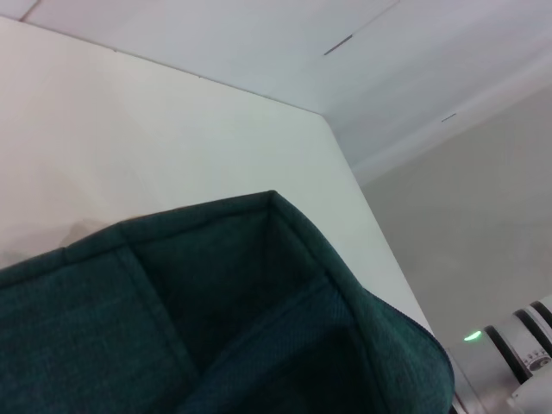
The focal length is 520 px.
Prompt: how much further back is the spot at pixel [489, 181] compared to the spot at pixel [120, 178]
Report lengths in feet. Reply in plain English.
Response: How much farther the spot at pixel [489, 181] is than the spot at pixel [120, 178] from the camera: 4 feet.

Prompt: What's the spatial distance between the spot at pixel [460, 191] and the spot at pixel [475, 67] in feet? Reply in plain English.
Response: The estimated distance from the spot at pixel [475, 67] to the spot at pixel [460, 191] is 2 feet.

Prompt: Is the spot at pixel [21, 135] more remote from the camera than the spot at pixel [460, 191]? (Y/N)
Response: N

